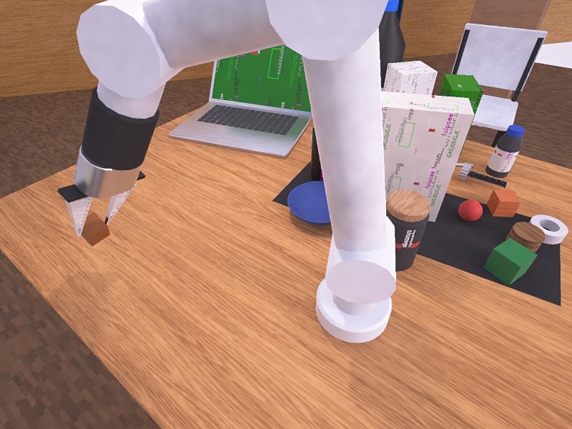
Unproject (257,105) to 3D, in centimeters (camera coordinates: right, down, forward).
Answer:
(-8.6, -32.2, 101.1)

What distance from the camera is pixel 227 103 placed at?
1038 millimetres

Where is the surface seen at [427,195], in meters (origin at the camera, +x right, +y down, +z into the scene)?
(0.253, -0.034, 0.612)

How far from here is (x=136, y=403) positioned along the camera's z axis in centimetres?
127.0

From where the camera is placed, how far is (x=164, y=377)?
0.437 metres

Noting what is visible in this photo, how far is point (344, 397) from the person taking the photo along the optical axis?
1.364 ft

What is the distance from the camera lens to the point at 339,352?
45.8cm

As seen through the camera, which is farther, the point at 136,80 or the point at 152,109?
the point at 152,109

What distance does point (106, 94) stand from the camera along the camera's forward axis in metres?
0.351

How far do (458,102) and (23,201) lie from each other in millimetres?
850

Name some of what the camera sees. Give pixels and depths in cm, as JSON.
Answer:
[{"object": "cube", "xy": [503, 203], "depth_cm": 63.4}, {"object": "bolt", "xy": [470, 174], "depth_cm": 72.7}, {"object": "box", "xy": [422, 142], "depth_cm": 55.0}]

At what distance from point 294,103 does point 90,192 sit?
26.80 inches

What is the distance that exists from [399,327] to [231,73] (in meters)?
0.859

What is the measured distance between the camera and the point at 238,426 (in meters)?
0.394

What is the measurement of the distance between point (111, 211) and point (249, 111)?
0.587m

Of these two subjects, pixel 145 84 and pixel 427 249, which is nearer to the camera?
pixel 145 84

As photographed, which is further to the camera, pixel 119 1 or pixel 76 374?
pixel 76 374

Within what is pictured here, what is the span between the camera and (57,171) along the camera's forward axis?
2446 mm
